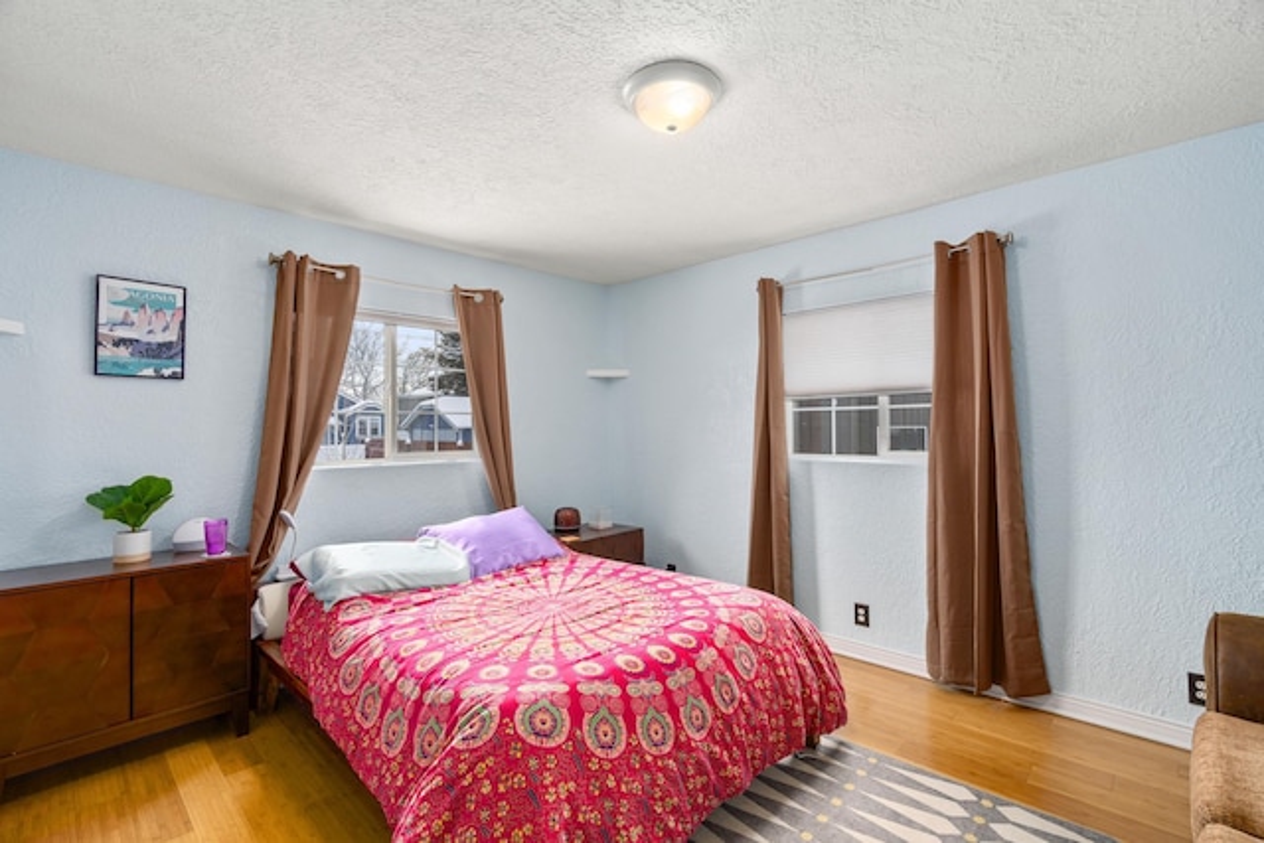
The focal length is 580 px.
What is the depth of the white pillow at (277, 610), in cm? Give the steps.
Endpoints: (280, 581), (261, 640)
Physical size ≈ 30.0 cm
Apparent size = √((280 − 261)² + (640 − 581)²) = 62 px
Depth = focal length × physical size / apparent size = 580 × 30.0 / 62 = 280.6 cm
